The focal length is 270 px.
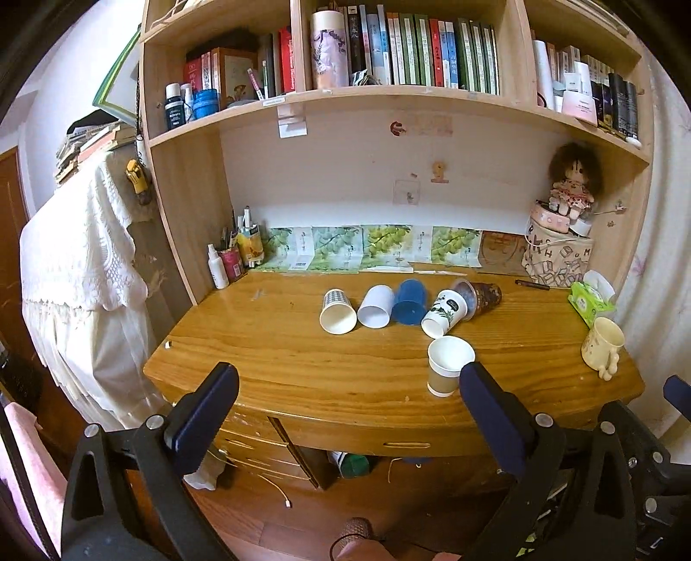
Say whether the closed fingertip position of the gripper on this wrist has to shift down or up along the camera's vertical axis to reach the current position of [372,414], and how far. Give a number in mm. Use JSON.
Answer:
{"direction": "down", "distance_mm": 161}

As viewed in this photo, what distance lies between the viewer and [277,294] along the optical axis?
2.222 feet

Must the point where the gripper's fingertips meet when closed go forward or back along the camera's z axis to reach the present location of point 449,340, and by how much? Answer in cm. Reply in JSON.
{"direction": "forward", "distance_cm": 25.8}

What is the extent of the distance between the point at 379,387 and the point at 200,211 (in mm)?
638

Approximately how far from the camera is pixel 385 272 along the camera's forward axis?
733 millimetres

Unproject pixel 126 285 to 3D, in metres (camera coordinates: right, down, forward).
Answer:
(-0.518, -0.006, 0.467)

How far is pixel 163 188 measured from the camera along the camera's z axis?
48.7 cm

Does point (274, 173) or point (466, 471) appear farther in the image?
point (466, 471)

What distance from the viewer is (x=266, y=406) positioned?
396 millimetres

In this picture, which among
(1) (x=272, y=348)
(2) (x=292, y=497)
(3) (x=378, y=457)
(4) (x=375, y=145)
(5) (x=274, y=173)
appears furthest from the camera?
(3) (x=378, y=457)

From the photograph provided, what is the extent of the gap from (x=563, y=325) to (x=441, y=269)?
38.5 cm

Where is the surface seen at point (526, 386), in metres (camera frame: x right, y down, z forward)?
(0.324, 0.178, 0.374)

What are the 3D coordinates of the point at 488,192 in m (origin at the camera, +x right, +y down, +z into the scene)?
(0.408, -0.276, 0.648)

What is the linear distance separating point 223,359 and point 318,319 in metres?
0.224

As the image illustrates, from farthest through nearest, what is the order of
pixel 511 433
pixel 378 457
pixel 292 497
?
pixel 378 457
pixel 292 497
pixel 511 433

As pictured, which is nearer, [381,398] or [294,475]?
[381,398]

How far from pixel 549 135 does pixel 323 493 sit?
1447 mm

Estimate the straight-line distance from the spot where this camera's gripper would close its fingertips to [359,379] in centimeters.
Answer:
33.2

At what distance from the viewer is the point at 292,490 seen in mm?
808

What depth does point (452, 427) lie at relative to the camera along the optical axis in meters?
0.344

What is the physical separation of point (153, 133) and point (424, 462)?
4.588 feet

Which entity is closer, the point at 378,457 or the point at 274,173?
the point at 274,173

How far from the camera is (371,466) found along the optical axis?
0.895m

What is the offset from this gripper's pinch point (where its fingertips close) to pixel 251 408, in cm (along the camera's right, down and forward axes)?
(-16.0, 16.8, 26.6)

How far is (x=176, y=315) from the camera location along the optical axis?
2.215 feet

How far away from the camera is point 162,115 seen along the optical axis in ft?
1.348

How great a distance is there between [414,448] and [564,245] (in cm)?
63.3
